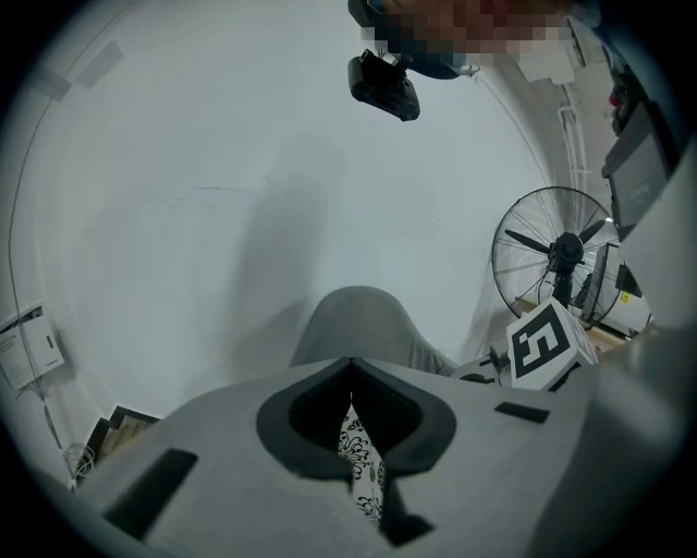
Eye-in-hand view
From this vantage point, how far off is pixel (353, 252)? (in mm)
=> 483 mm
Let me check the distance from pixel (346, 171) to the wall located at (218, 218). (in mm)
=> 360 mm
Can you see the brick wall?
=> no
